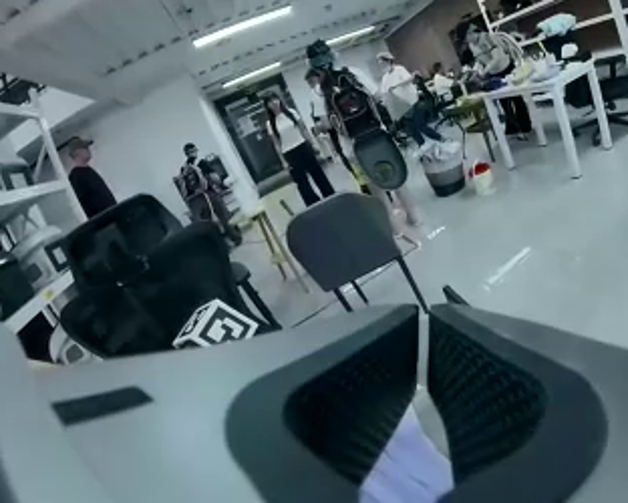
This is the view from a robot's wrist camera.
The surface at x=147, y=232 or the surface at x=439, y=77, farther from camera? The surface at x=439, y=77.
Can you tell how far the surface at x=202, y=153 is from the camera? 514 centimetres.
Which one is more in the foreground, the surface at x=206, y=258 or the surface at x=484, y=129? The surface at x=206, y=258.
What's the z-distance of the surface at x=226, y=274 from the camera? 108 centimetres.
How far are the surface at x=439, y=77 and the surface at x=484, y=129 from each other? 282 centimetres.
